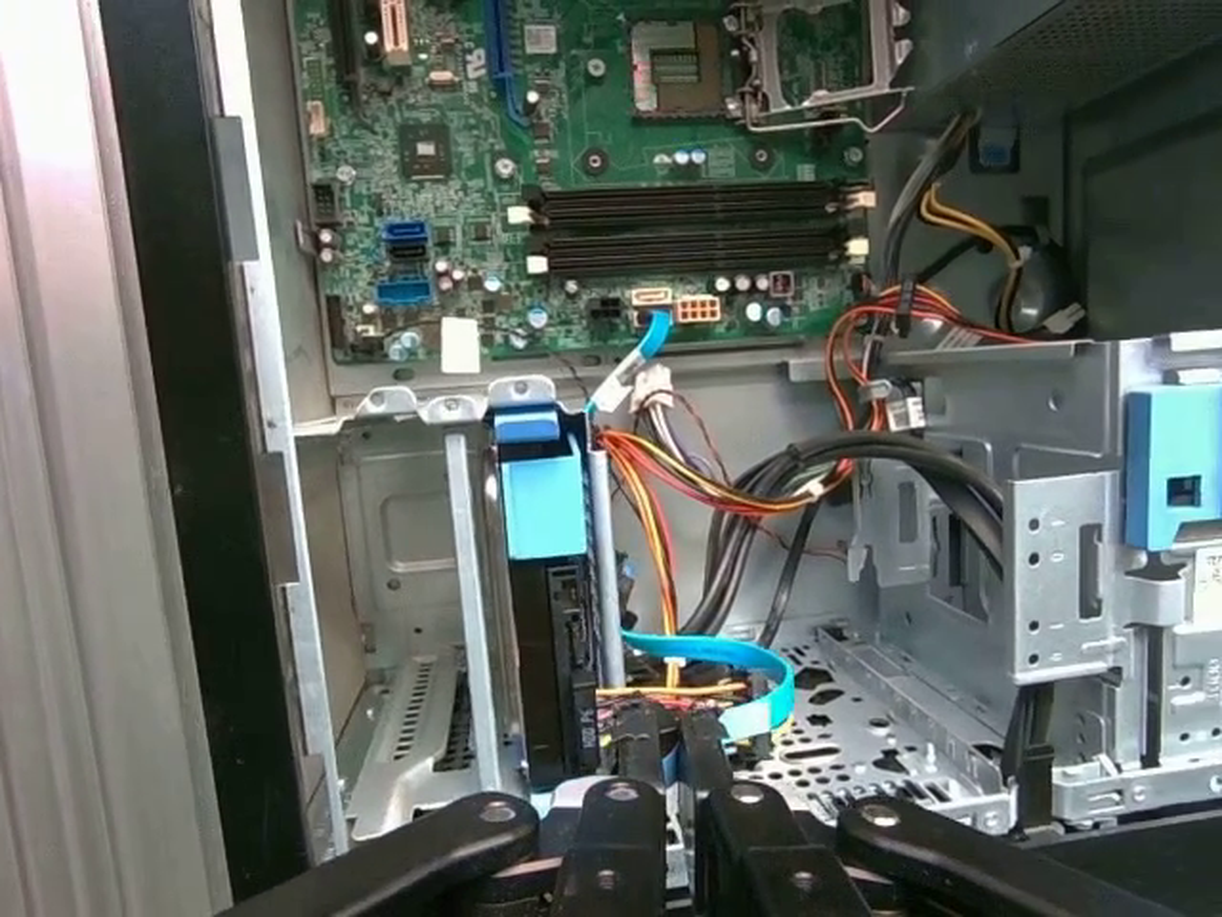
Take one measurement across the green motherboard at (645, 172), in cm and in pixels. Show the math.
Actual size ≈ 24.5 cm
Edge pixels: (314, 181), (863, 167)
Size in pixels = √((863 - 314)² + (181 - 167)²) = 549 px
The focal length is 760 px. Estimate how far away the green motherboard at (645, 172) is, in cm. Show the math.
Distance from the camera = focal length × actual size / size in pixels = 760 × 24.5 / 549 = 33.9 cm
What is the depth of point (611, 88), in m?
0.330
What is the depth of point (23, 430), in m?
0.329
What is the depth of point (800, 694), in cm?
32.5
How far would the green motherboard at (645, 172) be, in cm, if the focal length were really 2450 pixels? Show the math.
Distance from the camera = focal length × actual size / size in pixels = 2450 × 24.5 / 549 = 109.3 cm
